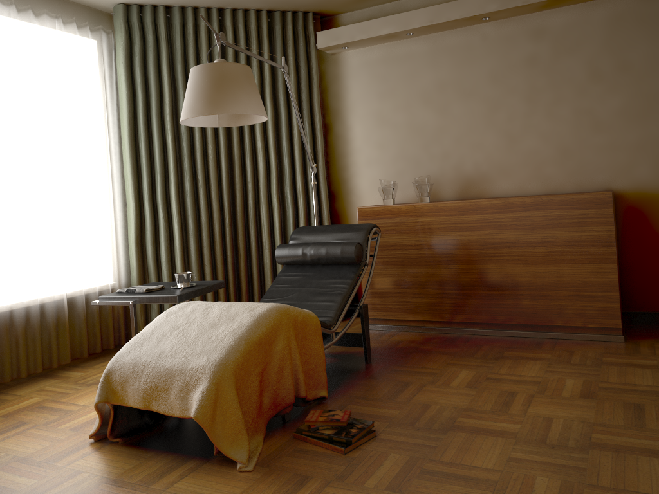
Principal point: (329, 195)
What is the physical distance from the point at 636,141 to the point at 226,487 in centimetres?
322

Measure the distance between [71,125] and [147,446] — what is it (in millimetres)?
2306

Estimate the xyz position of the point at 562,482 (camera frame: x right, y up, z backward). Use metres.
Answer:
(0.75, -0.93, -1.84)

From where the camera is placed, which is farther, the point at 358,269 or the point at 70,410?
the point at 358,269

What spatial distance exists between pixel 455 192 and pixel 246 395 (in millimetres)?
2497

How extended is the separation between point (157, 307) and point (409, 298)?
1810 millimetres

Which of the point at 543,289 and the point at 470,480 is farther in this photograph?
the point at 543,289

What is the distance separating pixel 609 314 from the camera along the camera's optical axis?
3.40m

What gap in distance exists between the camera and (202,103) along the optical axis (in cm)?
275

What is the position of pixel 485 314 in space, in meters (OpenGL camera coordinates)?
(1.03, -0.78, -3.74)

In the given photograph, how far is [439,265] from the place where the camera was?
3875mm

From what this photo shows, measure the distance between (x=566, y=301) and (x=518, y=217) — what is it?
0.59 meters

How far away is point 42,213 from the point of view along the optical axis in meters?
3.56

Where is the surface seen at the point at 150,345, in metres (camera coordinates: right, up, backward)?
(-0.76, -0.64, -2.42)

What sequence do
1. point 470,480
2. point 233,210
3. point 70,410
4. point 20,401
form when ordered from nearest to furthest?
point 470,480
point 70,410
point 20,401
point 233,210

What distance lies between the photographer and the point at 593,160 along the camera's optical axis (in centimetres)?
381

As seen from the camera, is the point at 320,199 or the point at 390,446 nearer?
the point at 390,446

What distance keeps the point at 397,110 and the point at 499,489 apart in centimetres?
308

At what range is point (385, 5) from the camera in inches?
176

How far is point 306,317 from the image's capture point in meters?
2.73

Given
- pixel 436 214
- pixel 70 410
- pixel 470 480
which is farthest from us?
pixel 436 214

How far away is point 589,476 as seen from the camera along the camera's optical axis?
186 cm

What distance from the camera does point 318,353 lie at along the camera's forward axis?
2.75m
